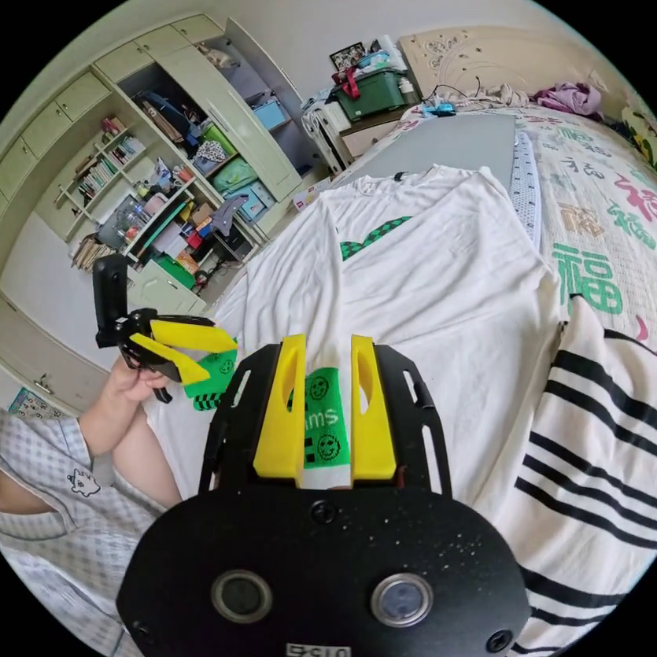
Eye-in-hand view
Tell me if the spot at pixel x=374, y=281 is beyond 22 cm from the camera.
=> yes
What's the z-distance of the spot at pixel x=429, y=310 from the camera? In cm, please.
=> 22.2
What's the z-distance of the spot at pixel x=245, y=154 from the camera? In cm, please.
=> 177.0
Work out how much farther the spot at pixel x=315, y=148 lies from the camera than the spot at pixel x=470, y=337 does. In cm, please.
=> 206.1
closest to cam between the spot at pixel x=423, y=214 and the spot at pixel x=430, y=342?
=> spot at pixel x=430, y=342
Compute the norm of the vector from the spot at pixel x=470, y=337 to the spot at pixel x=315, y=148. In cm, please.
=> 306.7
